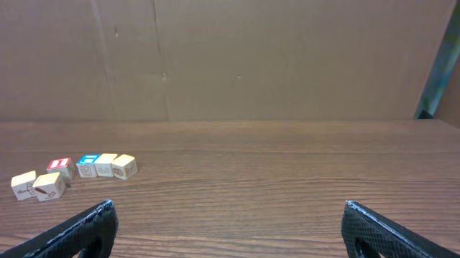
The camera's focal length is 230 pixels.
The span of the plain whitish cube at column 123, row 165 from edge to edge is 39 mm.
